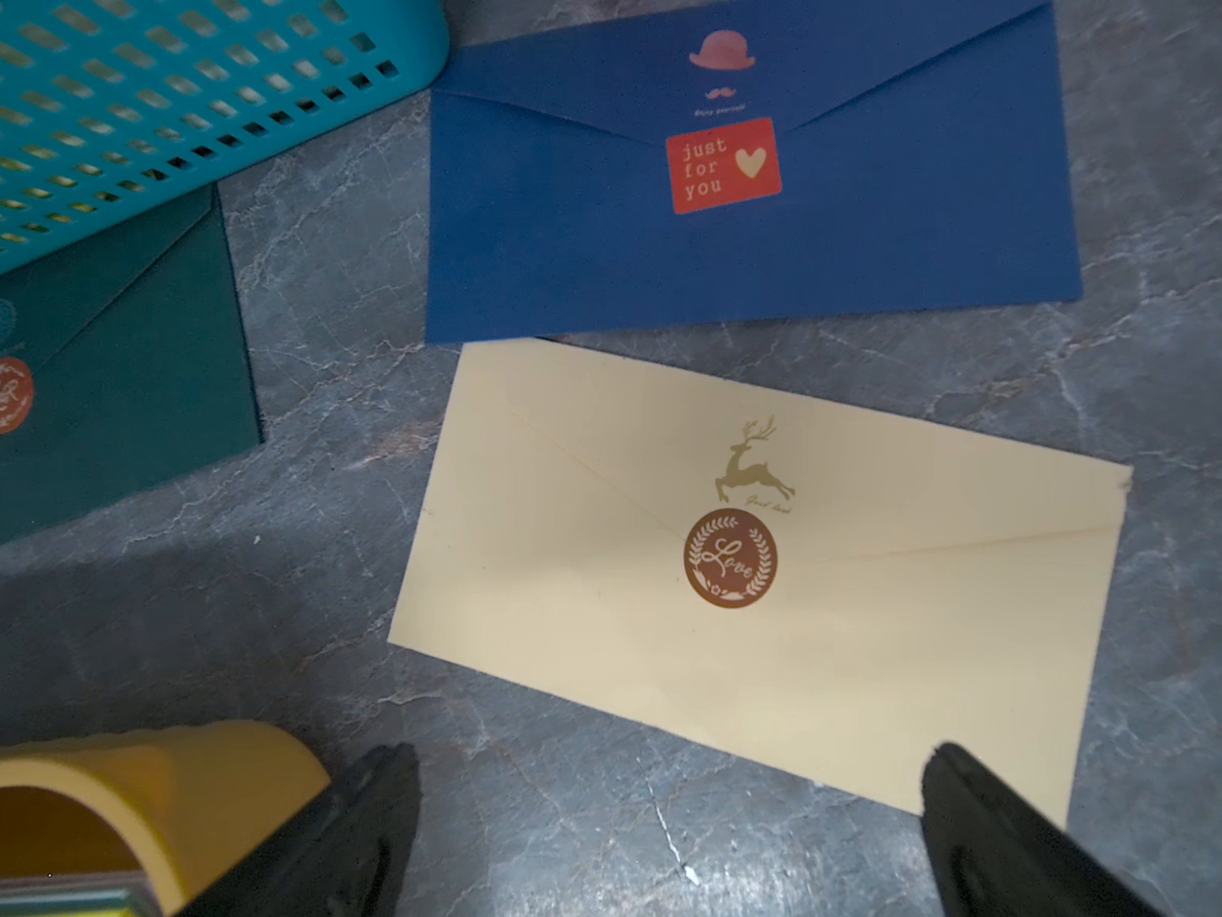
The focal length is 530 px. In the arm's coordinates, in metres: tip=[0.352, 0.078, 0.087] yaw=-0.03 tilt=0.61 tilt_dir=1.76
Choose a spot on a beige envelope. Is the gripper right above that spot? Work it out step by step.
Beige envelope: at (746, 655)
Spot straight below the gripper: (707, 670)
Offset right in the image ≈ 0.013 m
Offset up in the image ≈ 0.005 m
Image right, in the arm's axes = (cos(yaw), sin(yaw)) = (cos(-0.03), sin(-0.03)) = (1.000, -0.030)
Image up, in the arm's axes = (-sin(yaw), cos(yaw)) = (0.030, 1.000)
Move = offset right · image right + offset up · image up = 0.013 · (1.000, -0.030) + 0.005 · (0.030, 1.000) = (0.013, 0.005) m
Goal = tip + move = (0.352, 0.078) + (0.013, 0.005) = (0.365, 0.083) m
Distance to move = √(0.013² + 0.005²) = 0.014 m
Lined up (within 0.02 m)? 0.014 < 0.02, so yes
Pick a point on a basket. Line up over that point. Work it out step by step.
Basket: at (89, 124)
Spot straight below the gripper: (707, 670)
Offset right in the image ≈ -0.189 m
Offset up in the image ≈ 0.158 m
Image right, in the arm's axes = (cos(yaw), sin(yaw)) = (cos(-0.03), sin(-0.03)) = (1.000, -0.030)
Image up, in the arm's axes = (-sin(yaw), cos(yaw)) = (0.030, 1.000)
Move = offset right · image right + offset up · image up = -0.189 · (1.000, -0.030) + 0.158 · (0.030, 1.000) = (-0.184, 0.164) m
Goal = tip + move = (0.352, 0.078) + (-0.184, 0.164) = (0.168, 0.242) m
Distance to move = √((-0.184)² + 0.164²) = 0.246 m
Lined up before the move (within 0.02 m)? 0.246 ≥ 0.02, so no
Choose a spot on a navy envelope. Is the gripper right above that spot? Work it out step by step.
Navy envelope: at (746, 254)
Spot straight below the gripper: (707, 670)
Offset right in the image ≈ 0.014 m
Offset up in the image ≈ 0.129 m
Image right, in the arm's axes = (cos(yaw), sin(yaw)) = (cos(-0.03), sin(-0.03)) = (1.000, -0.030)
Image up, in the arm's axes = (-sin(yaw), cos(yaw)) = (0.030, 1.000)
Move = offset right · image right + offset up · image up = 0.014 · (1.000, -0.030) + 0.129 · (0.030, 1.000) = (0.018, 0.129) m
Goal = tip + move = (0.352, 0.078) + (0.018, 0.129) = (0.370, 0.207) m
Distance to move = √(0.018² + 0.129²) = 0.130 m
Lined up (within 0.02 m)? 0.130 ≥ 0.02, so no
